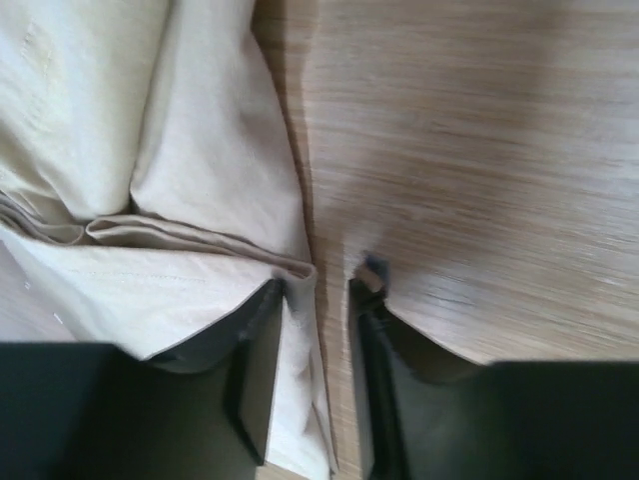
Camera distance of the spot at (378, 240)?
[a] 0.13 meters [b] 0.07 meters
[a] 0.13 meters

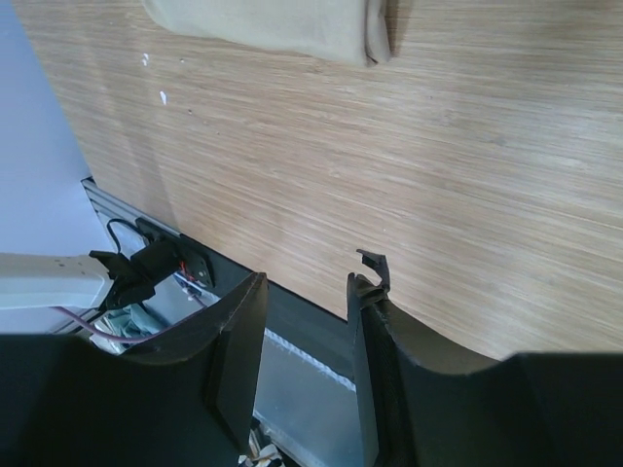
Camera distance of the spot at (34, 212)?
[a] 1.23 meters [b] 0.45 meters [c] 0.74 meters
[c] 0.74 meters

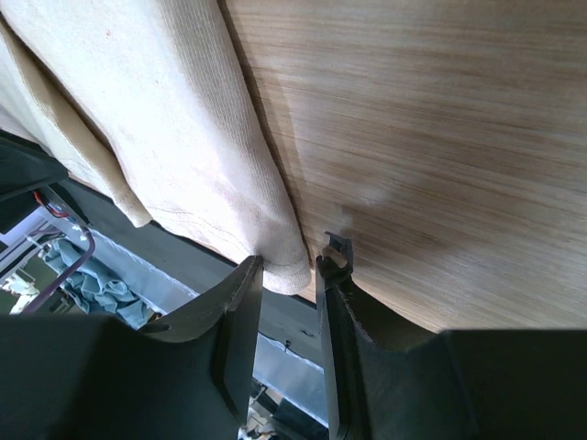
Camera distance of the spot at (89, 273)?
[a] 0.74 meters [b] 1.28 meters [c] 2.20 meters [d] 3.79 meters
[a] 0.74 meters

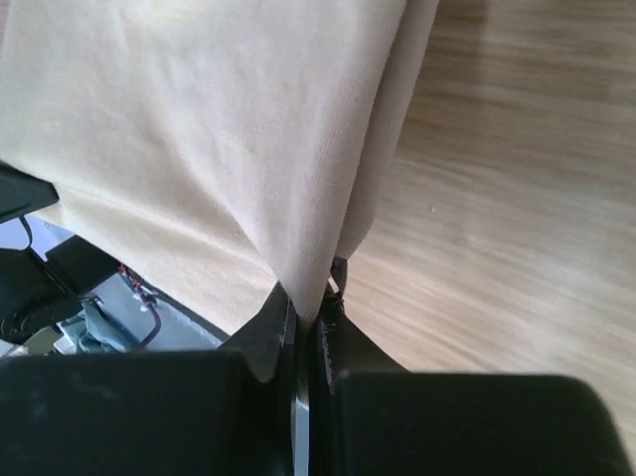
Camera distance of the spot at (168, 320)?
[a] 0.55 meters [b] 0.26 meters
[a] 0.55 meters

